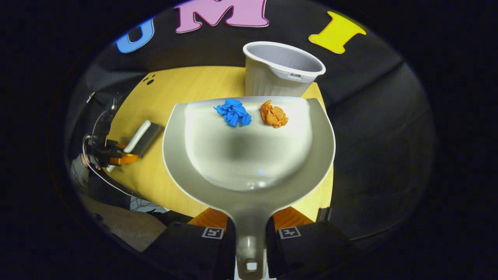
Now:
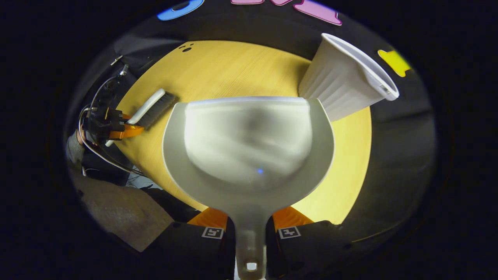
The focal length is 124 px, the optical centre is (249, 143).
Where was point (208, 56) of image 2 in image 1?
[170, 84]
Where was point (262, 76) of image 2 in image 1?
[215, 94]
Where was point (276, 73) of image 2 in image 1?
[227, 88]
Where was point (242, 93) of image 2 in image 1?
hidden
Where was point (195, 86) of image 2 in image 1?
[164, 114]
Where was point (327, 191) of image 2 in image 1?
hidden
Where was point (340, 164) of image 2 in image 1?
hidden
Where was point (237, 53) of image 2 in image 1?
[193, 77]
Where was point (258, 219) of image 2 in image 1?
on the gripper
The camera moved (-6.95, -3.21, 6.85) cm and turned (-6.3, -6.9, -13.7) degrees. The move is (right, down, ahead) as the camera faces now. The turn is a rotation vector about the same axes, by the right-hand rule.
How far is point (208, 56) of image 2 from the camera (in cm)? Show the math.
Same point in image 1: (170, 84)
Lens distortion: too large to triangulate
Depth by eye ~ 41.8 cm
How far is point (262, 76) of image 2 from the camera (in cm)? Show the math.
Same point in image 1: (215, 94)
Lens distortion: too large to triangulate
Depth by eye ~ 39.0 cm
